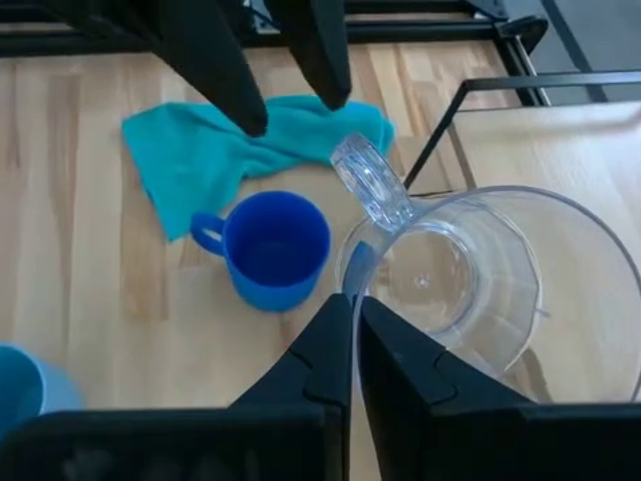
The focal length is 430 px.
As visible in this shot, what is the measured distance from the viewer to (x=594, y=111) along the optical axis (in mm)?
364

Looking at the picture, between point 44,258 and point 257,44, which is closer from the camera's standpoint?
point 44,258

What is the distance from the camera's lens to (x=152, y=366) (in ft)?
1.252

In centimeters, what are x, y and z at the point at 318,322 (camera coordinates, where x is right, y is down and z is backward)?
(0.0, 1.6, -8.7)

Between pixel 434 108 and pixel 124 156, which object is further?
pixel 434 108

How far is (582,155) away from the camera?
34.5 cm

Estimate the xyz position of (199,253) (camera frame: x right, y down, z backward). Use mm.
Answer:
(-119, 12, -428)

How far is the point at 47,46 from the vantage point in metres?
0.491

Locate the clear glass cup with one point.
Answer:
[498,279]

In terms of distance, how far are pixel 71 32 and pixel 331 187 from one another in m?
0.351

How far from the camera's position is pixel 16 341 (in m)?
0.375

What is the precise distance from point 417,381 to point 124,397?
370 millimetres

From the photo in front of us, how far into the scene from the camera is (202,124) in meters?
0.467

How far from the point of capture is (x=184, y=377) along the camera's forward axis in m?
0.381

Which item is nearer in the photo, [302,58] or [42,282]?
[302,58]

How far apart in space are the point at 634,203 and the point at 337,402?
0.366 m

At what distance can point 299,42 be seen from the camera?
0.405ft

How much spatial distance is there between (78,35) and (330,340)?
1.855 feet
